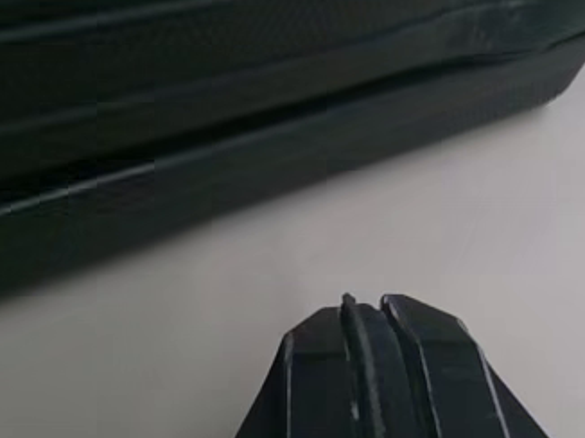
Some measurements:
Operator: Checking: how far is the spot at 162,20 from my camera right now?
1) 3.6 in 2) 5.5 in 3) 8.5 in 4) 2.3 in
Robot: 1)
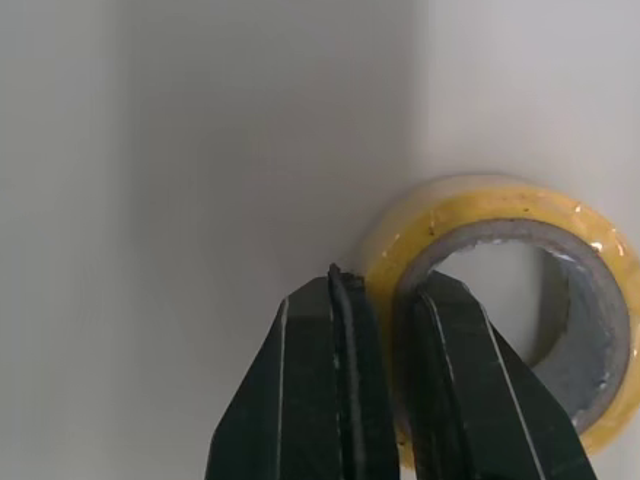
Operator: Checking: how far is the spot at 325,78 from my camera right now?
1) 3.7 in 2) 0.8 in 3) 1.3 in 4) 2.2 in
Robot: 1)
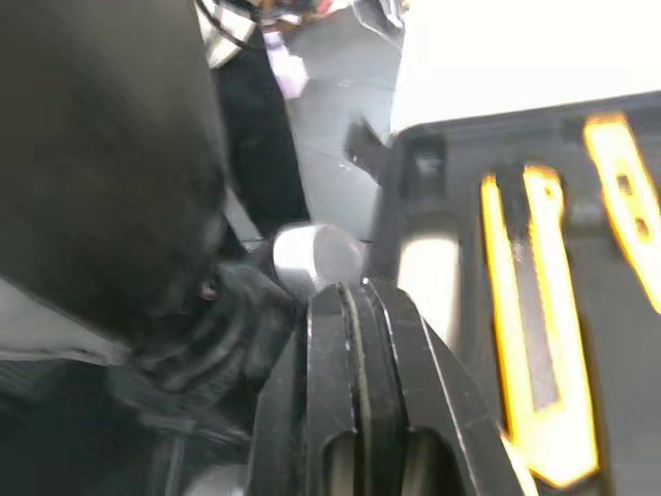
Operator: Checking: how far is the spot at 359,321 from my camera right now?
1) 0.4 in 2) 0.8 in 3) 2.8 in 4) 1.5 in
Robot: 3)
